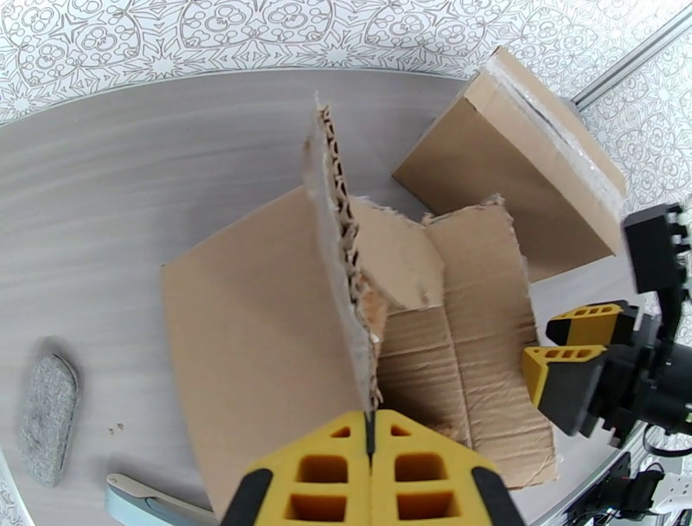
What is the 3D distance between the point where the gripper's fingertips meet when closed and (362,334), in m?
0.027

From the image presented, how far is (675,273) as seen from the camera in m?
0.140

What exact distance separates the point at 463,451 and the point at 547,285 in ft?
1.553

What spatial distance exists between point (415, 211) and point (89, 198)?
383 millimetres

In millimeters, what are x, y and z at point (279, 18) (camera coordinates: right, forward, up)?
(-107, 365, 283)

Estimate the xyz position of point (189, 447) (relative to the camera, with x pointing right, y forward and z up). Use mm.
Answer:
(-171, 275, -187)

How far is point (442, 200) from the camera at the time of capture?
1.349 feet

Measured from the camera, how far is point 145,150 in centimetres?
33.7

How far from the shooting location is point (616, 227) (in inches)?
12.72

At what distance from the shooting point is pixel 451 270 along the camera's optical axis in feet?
0.835

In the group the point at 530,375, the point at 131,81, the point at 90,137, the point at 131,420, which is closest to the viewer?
the point at 530,375

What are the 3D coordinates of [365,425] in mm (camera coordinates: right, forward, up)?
(-1, 79, -41)

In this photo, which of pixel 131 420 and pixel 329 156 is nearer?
pixel 329 156

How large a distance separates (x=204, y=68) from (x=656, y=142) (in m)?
0.846

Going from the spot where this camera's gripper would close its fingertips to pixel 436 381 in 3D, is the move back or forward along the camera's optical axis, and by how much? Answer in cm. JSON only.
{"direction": "forward", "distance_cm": 13.8}

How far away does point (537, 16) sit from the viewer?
428 millimetres

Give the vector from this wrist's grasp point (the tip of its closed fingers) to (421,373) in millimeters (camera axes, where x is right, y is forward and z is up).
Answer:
(33, 139, -32)

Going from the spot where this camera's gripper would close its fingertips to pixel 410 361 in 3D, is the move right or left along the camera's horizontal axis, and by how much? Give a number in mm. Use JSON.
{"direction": "right", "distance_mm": 26}

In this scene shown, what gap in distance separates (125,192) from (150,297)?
4.67 inches

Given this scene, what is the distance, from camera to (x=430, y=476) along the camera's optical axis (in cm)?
7.0

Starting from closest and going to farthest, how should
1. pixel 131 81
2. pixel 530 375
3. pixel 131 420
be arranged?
pixel 530 375 → pixel 131 420 → pixel 131 81

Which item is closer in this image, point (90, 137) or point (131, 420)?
point (131, 420)

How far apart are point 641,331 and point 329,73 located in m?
0.462

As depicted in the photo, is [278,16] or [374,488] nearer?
[374,488]

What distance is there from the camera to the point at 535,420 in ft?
0.678

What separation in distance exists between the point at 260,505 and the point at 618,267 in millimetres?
713

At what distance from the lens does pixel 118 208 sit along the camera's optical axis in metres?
0.312
